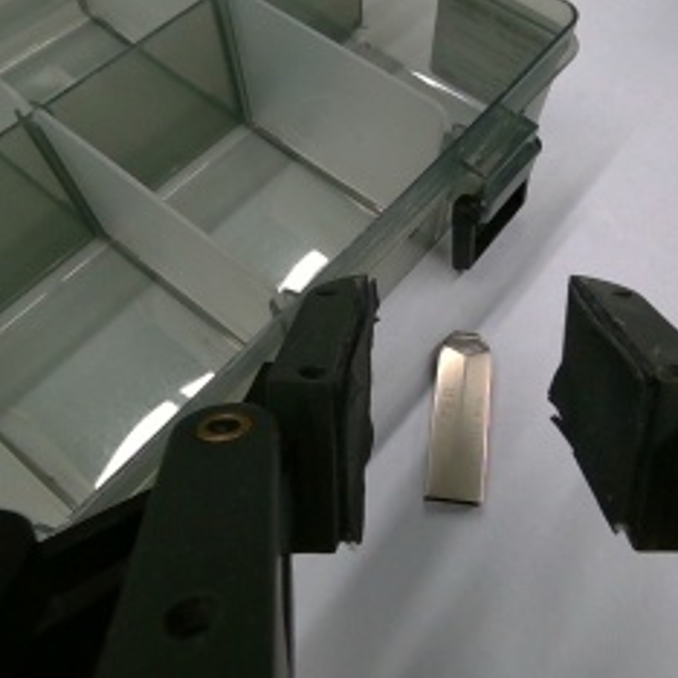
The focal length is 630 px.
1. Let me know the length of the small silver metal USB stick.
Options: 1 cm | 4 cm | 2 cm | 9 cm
4 cm
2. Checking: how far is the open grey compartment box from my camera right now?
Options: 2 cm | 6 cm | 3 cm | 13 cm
13 cm
